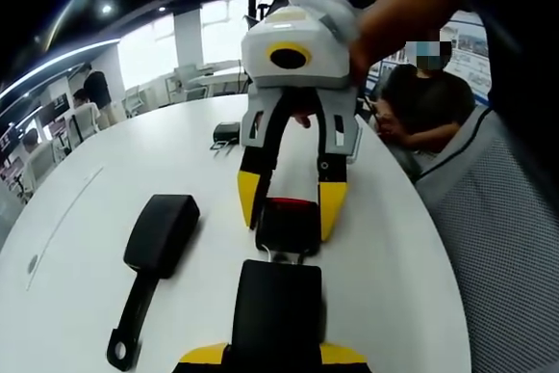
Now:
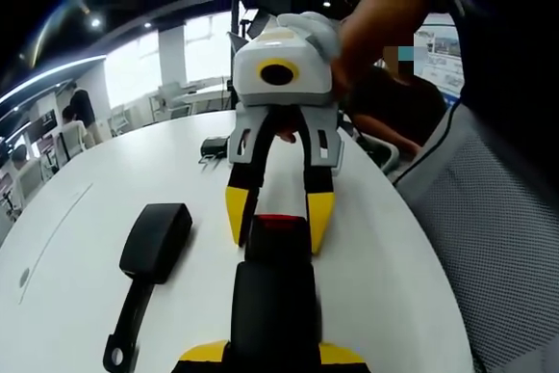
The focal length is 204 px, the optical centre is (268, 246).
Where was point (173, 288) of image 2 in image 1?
[178, 283]
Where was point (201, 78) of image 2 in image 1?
[218, 60]
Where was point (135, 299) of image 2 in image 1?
[139, 293]
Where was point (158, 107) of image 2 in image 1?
[174, 88]
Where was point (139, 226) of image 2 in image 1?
[144, 219]
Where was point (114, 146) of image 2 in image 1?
[128, 128]
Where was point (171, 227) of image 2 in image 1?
[177, 221]
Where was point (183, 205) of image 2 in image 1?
[190, 197]
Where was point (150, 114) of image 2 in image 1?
[166, 95]
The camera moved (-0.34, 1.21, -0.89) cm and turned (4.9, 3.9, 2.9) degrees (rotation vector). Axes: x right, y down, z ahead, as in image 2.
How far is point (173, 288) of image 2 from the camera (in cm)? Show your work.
Match in image 1: (178, 283)
Lens distortion: too large to triangulate
Depth by eye ≈ 15.1 cm
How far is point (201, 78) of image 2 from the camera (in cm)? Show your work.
Match in image 1: (218, 60)
Lens distortion: too large to triangulate
Depth by eye ≈ 283.4 cm
